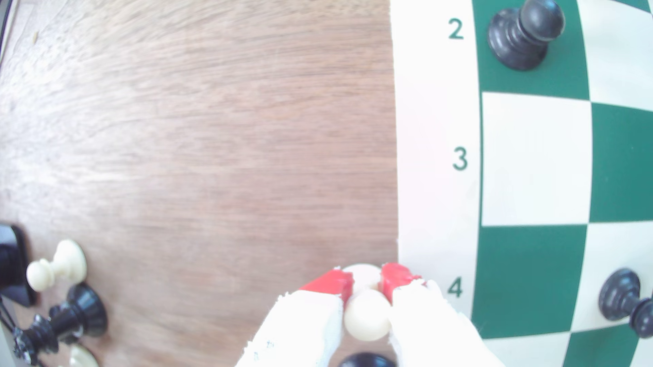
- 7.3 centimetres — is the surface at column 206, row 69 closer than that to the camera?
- no
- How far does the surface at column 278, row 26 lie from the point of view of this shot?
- 11.5 centimetres
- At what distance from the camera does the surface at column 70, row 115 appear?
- 13.1 centimetres
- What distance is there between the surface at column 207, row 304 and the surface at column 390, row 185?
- 7.3 centimetres
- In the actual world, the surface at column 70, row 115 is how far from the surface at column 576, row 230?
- 18.7 centimetres
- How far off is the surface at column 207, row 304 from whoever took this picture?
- 13.1 centimetres
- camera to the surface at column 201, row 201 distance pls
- 12.6 centimetres
